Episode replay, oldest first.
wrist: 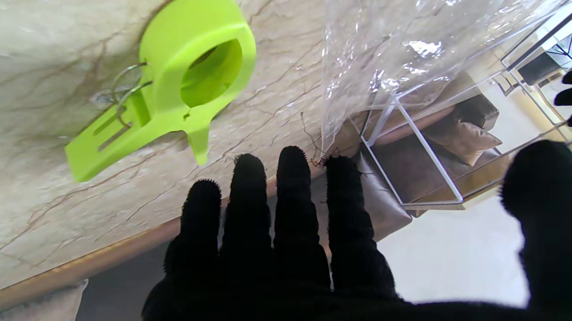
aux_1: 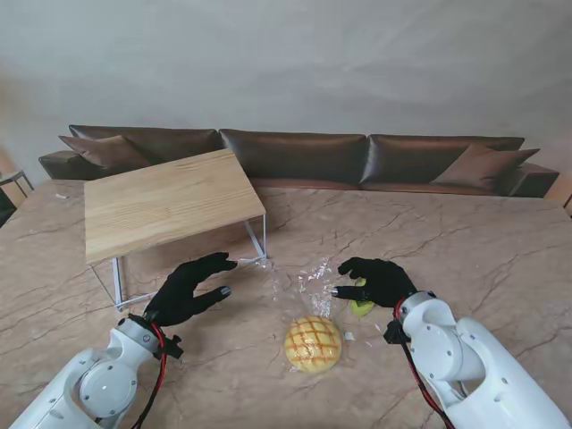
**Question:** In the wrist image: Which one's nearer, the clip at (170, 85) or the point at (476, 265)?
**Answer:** clip at (170, 85)

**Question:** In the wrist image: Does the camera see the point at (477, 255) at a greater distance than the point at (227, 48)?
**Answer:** Yes

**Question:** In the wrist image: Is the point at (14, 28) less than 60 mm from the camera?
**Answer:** No

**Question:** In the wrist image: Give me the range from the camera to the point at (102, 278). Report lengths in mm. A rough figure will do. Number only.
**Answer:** 420

